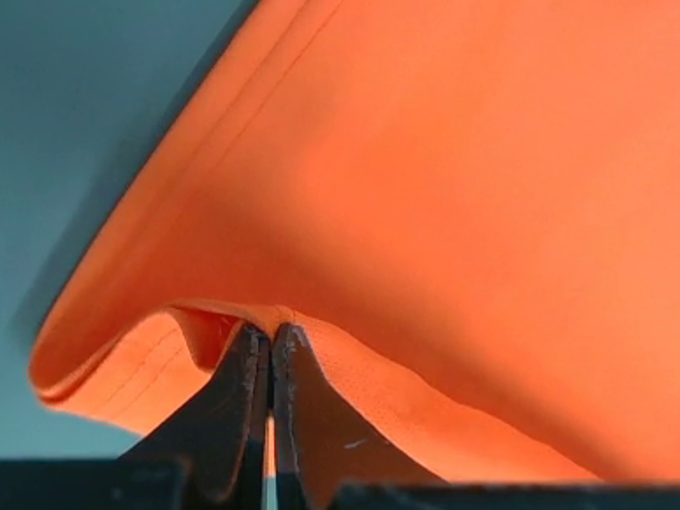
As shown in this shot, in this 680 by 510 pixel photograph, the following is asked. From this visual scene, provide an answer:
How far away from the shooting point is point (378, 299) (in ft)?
0.756

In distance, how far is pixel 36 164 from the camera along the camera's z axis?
0.159m

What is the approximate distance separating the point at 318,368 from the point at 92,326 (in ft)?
0.309

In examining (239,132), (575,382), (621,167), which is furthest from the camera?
(575,382)

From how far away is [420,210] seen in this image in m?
0.220

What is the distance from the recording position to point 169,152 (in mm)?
171

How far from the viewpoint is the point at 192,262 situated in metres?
0.190

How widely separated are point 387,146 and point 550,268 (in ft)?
0.321

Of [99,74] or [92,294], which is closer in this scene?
[99,74]

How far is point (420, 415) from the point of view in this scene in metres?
0.239

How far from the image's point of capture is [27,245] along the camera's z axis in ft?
0.549

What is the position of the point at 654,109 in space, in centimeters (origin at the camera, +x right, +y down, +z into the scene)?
(10.7, -5.0, 24.6)

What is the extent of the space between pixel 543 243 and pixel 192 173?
139 mm

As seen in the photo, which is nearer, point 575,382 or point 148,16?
point 148,16

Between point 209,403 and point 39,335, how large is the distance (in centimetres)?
10.4

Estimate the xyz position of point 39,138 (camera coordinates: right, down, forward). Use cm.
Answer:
(-7.1, -2.8, 15.6)

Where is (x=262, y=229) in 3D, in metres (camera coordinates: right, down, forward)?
(-0.022, -0.007, 0.195)

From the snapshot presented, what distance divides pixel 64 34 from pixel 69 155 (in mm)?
29

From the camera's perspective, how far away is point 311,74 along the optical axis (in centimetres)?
17.9

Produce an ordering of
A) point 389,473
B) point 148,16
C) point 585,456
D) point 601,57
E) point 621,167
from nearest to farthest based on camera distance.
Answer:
point 389,473, point 148,16, point 601,57, point 621,167, point 585,456

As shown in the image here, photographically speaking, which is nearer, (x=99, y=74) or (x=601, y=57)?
(x=99, y=74)

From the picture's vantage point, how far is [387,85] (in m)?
0.192

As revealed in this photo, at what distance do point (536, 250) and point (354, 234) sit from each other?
8.2cm
